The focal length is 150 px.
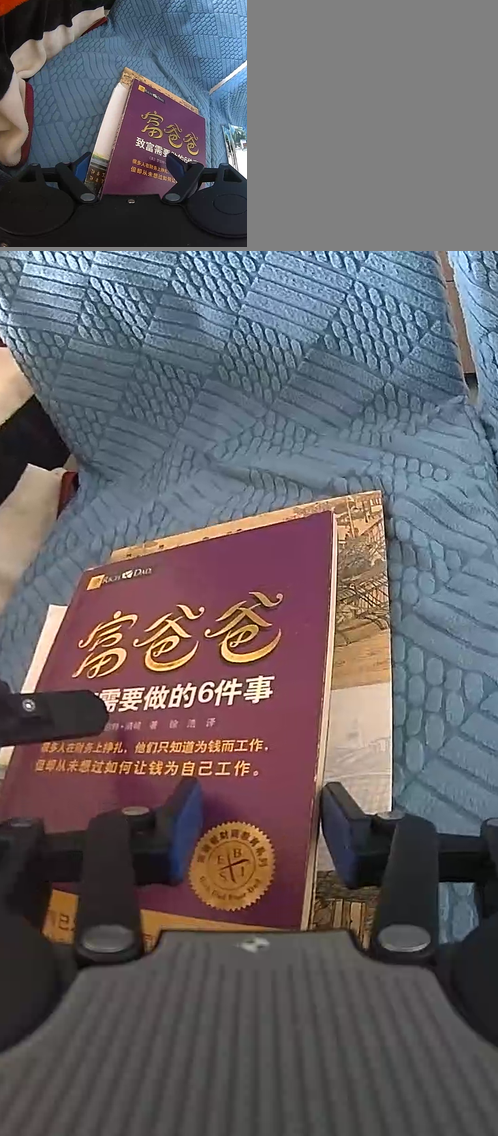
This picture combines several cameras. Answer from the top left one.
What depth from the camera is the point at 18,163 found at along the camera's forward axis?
0.136 meters

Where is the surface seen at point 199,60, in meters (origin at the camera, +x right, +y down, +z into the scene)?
(0.195, -0.164, 0.313)

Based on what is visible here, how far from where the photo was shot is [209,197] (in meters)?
0.053

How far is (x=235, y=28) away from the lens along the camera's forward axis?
20.6 cm

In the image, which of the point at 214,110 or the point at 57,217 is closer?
the point at 57,217

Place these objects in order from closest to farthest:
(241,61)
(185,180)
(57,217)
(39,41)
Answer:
(57,217) → (185,180) → (39,41) → (241,61)

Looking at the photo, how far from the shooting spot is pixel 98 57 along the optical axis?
0.800 feet

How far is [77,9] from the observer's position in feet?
0.590

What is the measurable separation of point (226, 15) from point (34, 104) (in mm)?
414

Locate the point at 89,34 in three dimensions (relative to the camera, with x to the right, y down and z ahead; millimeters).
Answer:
(-73, -184, 256)

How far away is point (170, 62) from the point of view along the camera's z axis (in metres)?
0.328

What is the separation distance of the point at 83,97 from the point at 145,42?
0.220 m

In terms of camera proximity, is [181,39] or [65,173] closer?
[65,173]

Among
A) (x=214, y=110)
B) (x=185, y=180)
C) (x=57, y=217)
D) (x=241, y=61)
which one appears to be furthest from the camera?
(x=214, y=110)

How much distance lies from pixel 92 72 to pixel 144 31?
0.599ft

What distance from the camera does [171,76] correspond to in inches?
11.83

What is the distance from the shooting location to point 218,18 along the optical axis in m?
0.210

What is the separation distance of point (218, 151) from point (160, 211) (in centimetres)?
32.5

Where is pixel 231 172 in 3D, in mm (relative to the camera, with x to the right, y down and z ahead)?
(72, 33, 74)

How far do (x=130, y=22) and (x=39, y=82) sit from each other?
0.244m

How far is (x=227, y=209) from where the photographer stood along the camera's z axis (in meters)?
0.042

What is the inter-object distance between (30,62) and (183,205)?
0.748 ft

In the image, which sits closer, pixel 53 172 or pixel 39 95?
pixel 53 172
